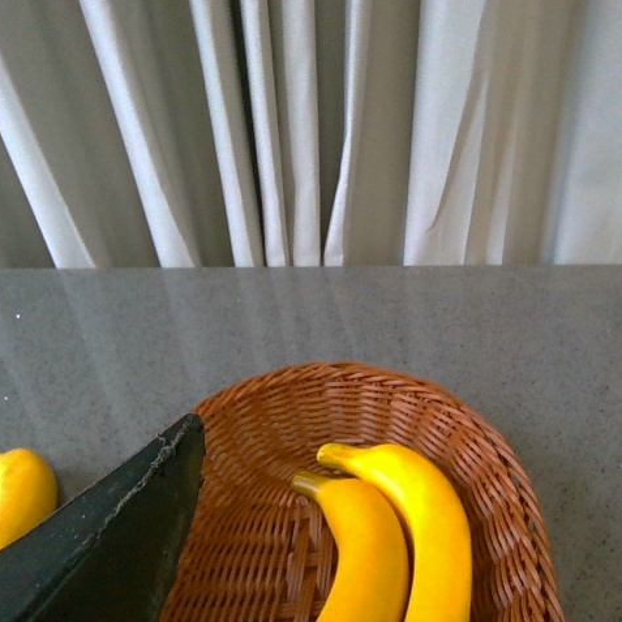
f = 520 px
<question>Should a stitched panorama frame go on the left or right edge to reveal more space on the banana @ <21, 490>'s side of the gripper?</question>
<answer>Left</answer>
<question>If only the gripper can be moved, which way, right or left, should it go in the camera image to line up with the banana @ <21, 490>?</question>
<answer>Left</answer>
